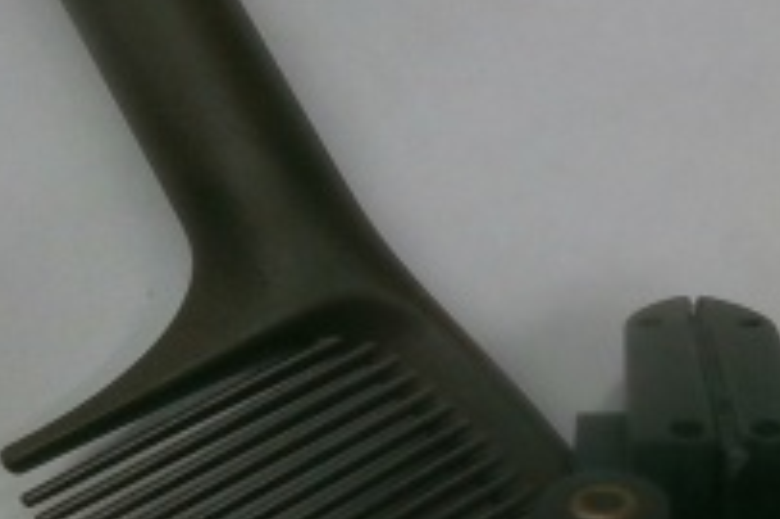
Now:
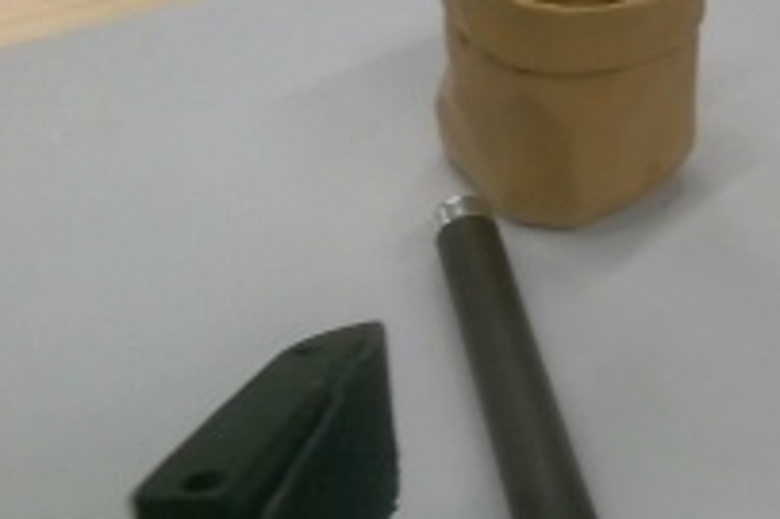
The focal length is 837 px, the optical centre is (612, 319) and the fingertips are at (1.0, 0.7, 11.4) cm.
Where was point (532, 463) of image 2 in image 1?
[214, 134]
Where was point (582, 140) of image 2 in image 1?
out of view
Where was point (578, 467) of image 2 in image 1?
[308, 124]
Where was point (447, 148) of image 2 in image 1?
out of view
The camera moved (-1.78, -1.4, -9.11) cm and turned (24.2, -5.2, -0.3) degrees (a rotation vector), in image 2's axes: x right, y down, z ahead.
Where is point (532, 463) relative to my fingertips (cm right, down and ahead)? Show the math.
In image 1: (214, 134)
Lens distortion: small
With the camera's turn undone = (214, 134) rotated by (-24.2, 5.2, 0.3) degrees = (305, 492)
Disparity in x = 305 - 532 = -227 px
Pixels from centre = 305 - 612 = -307 px
Depth = (focal length × move right - pixels from centre × move ahead) / disparity = (837 × (-1.78) - (-307) × (-9.11)) / (-227) = (-1489.86 - 2796.77) / (-227) = -4286.63 / (-227) = 18.9 cm
Right of the camera = (x - centre x) × depth / focal length = (532 - 612) × 18.9 / 837 = -1.8 cm
Down from the camera = (y - centre y) × depth / focal length = (463 - 319) × 18.9 / 837 = 3.3 cm
From the fingertips = (right, down, depth) - fingertips = (-1.8, 3.3, 18.9) - (1.0, 0.7, 11.4) = (-2.8, 2.6, 7.5) cm
Between the fingers? no
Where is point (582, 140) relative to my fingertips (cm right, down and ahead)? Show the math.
In image 1: out of view, so can't triangulate
Depth ≈ 24.0 cm
Right of the camera = (x - centre x) × depth / focal length = (582 - 612) × 24.0 / 837 = -0.9 cm
Down from the camera = (y - centre y) × depth / focal length = (140 - 319) × 24.0 / 837 = -5.1 cm
From the fingertips = (right, down, depth) - fingertips = (-0.9, -5.1, 24.0) - (1.0, 0.7, 11.4) = (-1.9, -5.8, 12.6) cm
Between the fingers? no
